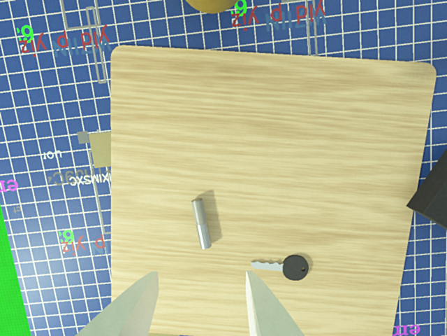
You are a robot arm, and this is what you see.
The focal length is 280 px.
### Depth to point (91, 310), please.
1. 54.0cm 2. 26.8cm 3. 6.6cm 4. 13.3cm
2

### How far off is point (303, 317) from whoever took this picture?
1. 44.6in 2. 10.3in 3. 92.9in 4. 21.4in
2

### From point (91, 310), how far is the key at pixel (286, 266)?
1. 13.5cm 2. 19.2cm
2

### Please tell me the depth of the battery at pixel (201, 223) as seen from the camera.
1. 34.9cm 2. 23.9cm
2

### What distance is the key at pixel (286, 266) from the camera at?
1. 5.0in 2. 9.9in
2

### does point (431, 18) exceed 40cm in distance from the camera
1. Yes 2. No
2

